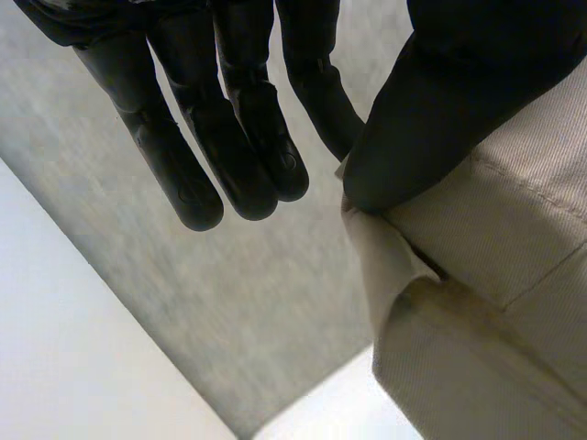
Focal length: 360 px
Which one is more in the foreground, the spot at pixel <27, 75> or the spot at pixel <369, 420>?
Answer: Between the spot at pixel <369, 420> and the spot at pixel <27, 75>, the nearer to the camera turns out to be the spot at pixel <369, 420>.
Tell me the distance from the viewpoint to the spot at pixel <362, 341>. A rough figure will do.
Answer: The range from the camera to the spot at pixel <362, 341> is 71cm.
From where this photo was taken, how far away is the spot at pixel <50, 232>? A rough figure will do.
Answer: Looking through the camera, the spot at pixel <50, 232> is about 63cm away.
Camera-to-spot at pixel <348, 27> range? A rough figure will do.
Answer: The camera is separated from the spot at pixel <348, 27> by 66cm.
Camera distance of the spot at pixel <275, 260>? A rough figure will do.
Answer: The spot at pixel <275, 260> lies at roughly 69cm from the camera.
